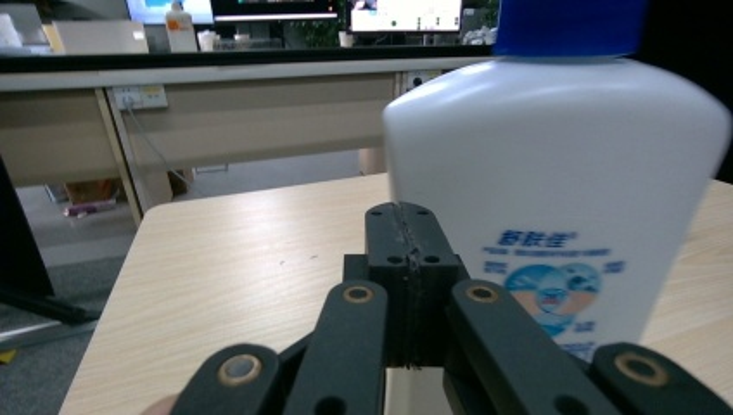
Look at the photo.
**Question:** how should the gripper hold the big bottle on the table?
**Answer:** Upright, with a gentle grip around the body

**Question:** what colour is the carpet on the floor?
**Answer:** Grey

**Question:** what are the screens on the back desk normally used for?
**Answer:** They display what a computer is doing so someone can work on it.

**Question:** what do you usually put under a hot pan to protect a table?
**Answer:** A trivet or heat mat

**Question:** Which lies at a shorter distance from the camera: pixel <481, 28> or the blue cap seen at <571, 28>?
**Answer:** The blue cap seen at <571, 28>.

